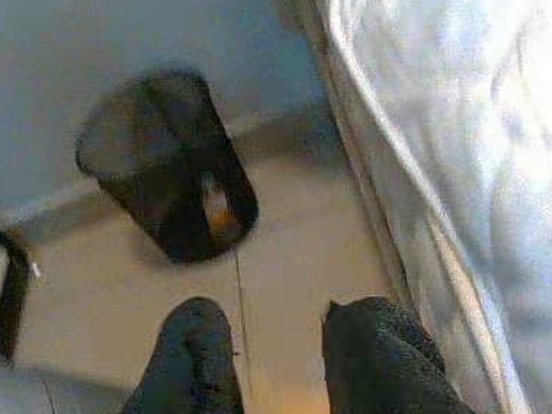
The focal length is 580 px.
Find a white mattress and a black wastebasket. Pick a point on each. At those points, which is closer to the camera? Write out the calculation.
White mattress: at (519, 76), depth ≈ 20.3 cm
Black wastebasket: at (154, 145), depth ≈ 95.7 cm
Comparison: 20.3 < 95.7
Closer: white mattress
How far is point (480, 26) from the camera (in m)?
0.231
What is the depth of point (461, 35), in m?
0.237
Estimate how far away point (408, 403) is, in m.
0.067
